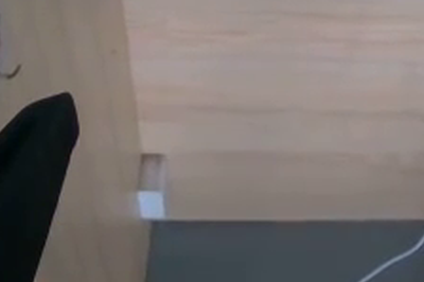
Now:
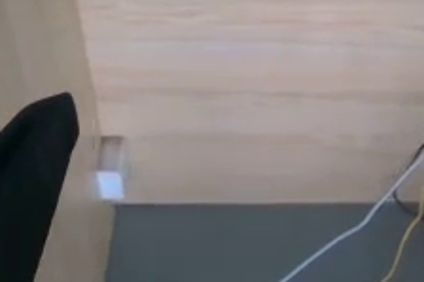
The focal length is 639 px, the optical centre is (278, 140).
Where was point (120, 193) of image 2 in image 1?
[161, 212]
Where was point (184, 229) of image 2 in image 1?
[223, 248]
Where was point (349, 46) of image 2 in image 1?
[402, 65]
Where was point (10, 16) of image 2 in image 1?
[76, 46]
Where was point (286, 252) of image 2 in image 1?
[328, 272]
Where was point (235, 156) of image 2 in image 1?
[277, 174]
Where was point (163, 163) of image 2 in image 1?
[203, 181]
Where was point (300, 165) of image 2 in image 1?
[342, 183]
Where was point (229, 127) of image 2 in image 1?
[274, 146]
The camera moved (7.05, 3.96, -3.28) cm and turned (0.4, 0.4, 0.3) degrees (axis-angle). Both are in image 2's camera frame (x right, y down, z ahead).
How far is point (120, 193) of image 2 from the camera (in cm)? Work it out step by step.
Same point in image 1: (161, 212)
Lens distortion: small
With the camera's turn undone = (161, 212) rotated by (-0.4, -0.4, -0.3) degrees = (157, 217)
Parallax in x = 157 - 120 = 37 px
Pixels from centre = 157 - 278 = -121 px
Depth = (focal length * move right - pixels from centre * move ahead) / parallax = (639 * 7.05 - (-121) * (-3.28)) / 37 = (4504.95 - 396.88) / 37 = 4108.07 / 37 = 111.0 cm
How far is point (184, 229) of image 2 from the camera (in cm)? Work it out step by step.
Same point in image 1: (223, 248)
Lens distortion: small
With the camera's turn undone = (223, 248) rotated by (-0.4, -0.4, -0.3) degrees = (219, 253)
Parallax in x = 219 - 184 = 35 px
Pixels from centre = 219 - 278 = -59 px
Depth = (focal length * move right - pixels from centre * move ahead) / parallax = (639 * 7.05 - (-59) * (-3.28)) / 35 = (4504.95 - 193.52) / 35 = 4311.43 / 35 = 123.2 cm
